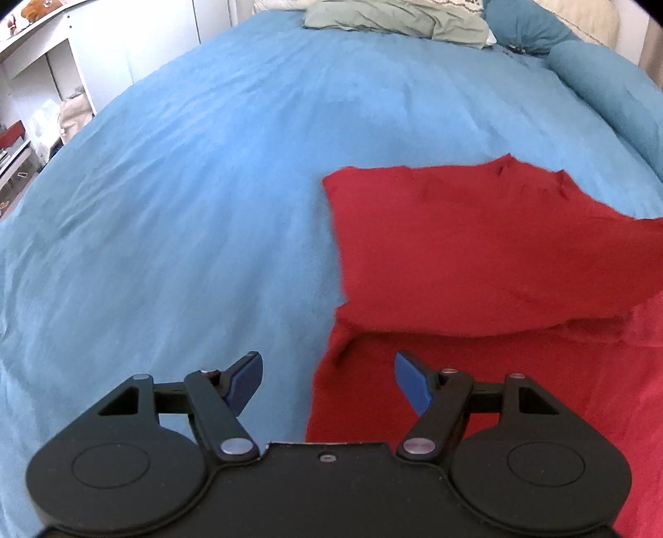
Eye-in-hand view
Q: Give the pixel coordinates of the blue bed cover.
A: (207, 186)
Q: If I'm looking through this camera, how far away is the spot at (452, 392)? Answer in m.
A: 0.085
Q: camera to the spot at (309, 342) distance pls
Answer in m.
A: 0.185
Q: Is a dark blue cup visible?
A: No
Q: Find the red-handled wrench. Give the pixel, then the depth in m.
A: Not in view
